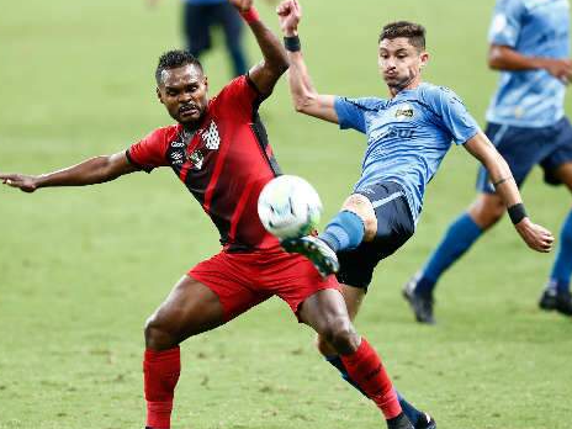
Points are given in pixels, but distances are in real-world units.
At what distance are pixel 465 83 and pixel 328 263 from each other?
30667mm

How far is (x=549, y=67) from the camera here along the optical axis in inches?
883

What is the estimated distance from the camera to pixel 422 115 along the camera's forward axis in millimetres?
16219

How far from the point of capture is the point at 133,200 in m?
33.2

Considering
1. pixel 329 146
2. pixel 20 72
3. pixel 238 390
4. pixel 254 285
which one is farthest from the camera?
pixel 20 72

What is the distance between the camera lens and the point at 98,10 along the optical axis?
5597 cm

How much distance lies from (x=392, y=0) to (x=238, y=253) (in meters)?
40.1

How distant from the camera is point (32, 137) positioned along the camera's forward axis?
39.0 metres

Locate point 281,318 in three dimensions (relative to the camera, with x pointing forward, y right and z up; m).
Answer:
(23.57, -0.03, -0.83)

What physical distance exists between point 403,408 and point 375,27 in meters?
36.2

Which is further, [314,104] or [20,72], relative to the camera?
[20,72]

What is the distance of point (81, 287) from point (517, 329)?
4.46m

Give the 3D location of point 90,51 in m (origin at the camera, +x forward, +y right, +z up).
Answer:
(49.37, -3.27, 2.73)

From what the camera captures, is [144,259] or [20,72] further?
[20,72]

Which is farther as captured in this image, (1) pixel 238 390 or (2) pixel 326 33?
(2) pixel 326 33

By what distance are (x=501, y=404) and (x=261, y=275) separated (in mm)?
3466

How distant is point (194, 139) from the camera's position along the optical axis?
50.2 feet

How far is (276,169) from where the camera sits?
50.6ft

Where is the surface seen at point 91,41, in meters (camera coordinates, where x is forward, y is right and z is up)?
(50.72, -3.34, 2.98)

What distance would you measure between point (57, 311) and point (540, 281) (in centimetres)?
486

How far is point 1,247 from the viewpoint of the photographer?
1116 inches

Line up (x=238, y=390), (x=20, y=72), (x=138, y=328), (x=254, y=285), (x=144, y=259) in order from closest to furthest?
(x=254, y=285) < (x=238, y=390) < (x=138, y=328) < (x=144, y=259) < (x=20, y=72)
